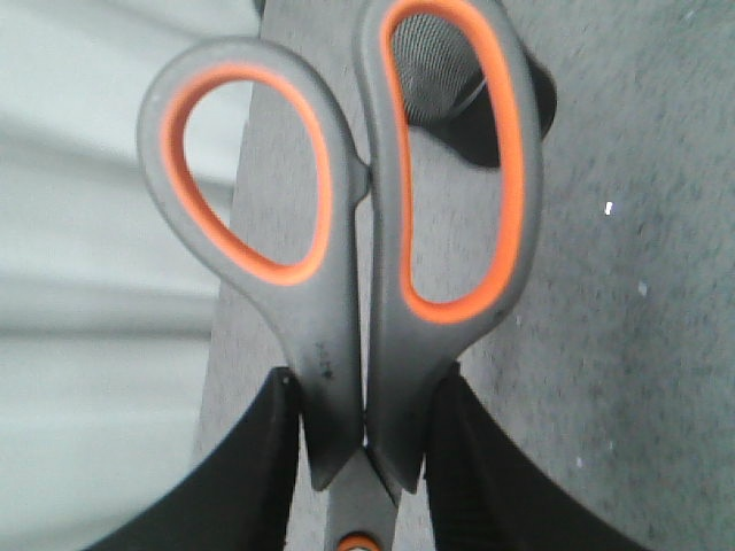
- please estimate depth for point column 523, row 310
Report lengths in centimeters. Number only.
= 37.4
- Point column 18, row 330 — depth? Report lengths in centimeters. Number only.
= 43.0
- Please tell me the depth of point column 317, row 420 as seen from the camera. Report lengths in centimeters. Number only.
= 10.5
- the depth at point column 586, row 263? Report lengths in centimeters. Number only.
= 35.6
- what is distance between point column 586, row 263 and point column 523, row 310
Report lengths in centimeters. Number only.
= 5.0
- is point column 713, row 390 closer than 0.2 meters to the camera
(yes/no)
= no
